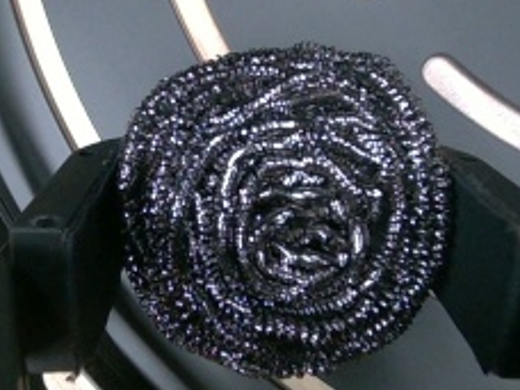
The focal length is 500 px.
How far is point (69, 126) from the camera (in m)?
0.133
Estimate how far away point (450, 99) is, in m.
0.119
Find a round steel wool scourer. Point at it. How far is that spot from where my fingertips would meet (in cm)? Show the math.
Where the fingertips would meet: at (259, 165), depth ≈ 11.2 cm
Round steel wool scourer: at (283, 176), depth ≈ 6.6 cm
Ahead = object depth - fingertip depth = 6.6 - 11.2 = -4.6 cm
Right of the fingertips ≈ 0.0 cm
Down from the fingertips ≈ -0.1 cm
Total distance = sqrt(ahead^2 + right^2 + down^2) = sqrt((-4.6)^2 + 0.0^2 + (-0.1)^2) = 4.6 cm
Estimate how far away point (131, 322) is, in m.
0.113
